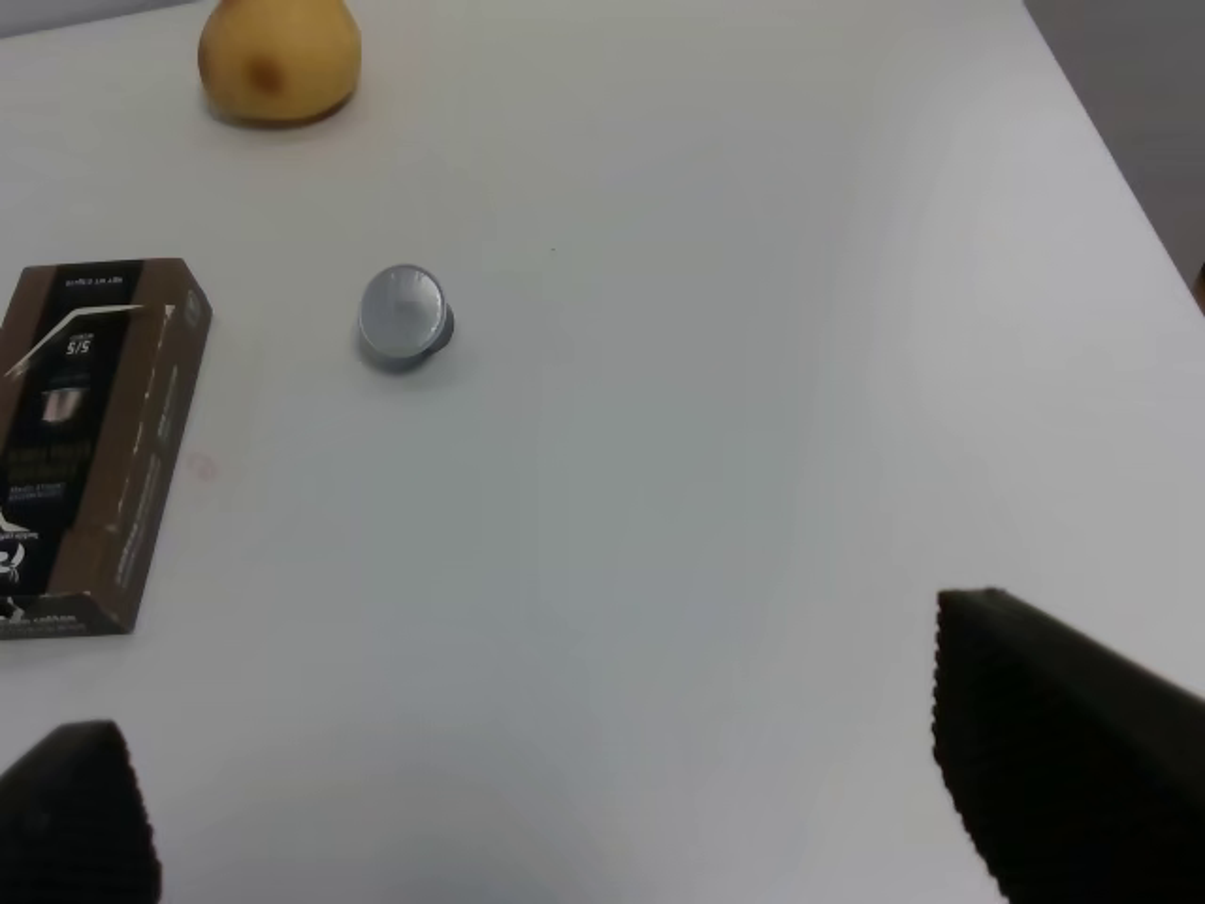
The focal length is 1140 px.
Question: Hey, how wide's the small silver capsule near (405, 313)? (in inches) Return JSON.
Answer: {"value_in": 1.4}

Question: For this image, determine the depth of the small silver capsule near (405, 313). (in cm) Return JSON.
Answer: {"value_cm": 42.3}

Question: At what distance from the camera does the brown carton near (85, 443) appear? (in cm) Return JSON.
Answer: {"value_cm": 39.0}

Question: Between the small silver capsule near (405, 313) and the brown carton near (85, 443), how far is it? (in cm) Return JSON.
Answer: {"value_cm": 11.7}

